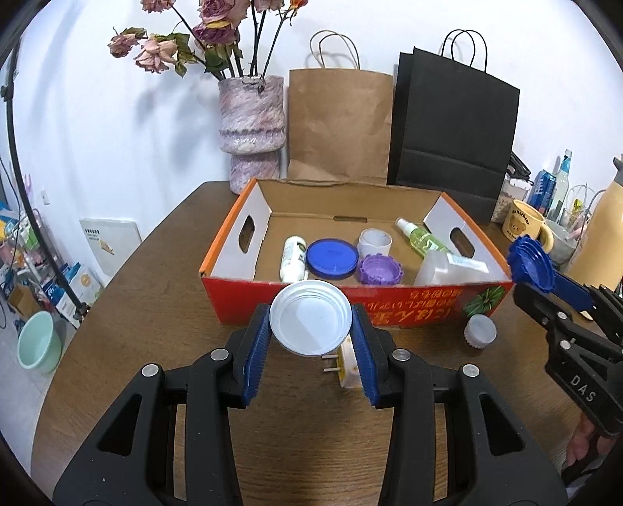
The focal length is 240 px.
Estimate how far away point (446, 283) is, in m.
0.208
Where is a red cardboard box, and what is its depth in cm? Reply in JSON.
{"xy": [415, 306], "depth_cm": 20.2}
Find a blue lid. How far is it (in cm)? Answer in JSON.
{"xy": [332, 258], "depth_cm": 29.2}
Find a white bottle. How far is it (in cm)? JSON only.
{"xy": [293, 259], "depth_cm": 26.9}
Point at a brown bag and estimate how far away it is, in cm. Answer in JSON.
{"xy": [339, 125], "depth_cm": 40.8}
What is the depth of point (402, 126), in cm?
36.2
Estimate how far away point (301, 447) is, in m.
0.134
